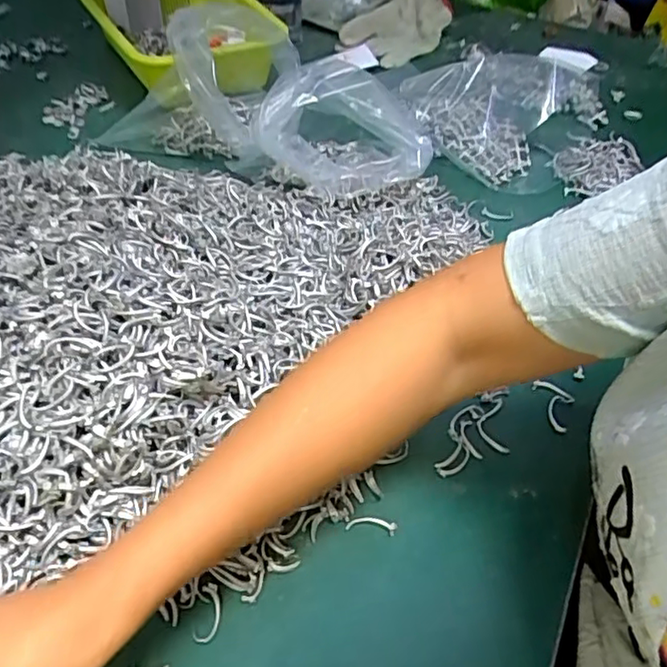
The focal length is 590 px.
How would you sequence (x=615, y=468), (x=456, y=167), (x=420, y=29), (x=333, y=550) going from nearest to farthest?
(x=615, y=468)
(x=333, y=550)
(x=456, y=167)
(x=420, y=29)

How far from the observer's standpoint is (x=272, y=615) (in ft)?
1.11

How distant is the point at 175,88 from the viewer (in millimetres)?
629

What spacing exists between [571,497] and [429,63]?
2.223 feet

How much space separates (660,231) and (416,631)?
9.77 inches

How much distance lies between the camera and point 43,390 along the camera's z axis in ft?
1.19

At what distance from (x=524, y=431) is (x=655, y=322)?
18.1cm

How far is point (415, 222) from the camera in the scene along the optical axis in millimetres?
540

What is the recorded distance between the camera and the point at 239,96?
2.322 ft

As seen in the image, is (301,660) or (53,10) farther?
(53,10)

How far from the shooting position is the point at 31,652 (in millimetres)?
231

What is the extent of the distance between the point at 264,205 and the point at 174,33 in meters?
0.18

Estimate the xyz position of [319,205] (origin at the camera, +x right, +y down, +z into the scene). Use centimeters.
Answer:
(-1.4, -12.6, 58.2)

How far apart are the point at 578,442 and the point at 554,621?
0.419 ft

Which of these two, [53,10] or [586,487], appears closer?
[586,487]

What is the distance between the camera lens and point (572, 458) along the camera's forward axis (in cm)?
41.4

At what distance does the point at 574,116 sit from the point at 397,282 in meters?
0.41

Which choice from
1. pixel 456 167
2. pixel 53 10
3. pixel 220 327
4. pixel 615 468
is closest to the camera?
pixel 615 468

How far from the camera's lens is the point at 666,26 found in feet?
4.97

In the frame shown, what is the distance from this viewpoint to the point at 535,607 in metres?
0.35

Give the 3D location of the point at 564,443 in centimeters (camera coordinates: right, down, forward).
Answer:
(16.5, 7.9, 42.5)

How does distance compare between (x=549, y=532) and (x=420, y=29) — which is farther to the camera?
(x=420, y=29)

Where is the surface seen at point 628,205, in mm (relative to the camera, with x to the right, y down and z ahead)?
(128, -56, 259)
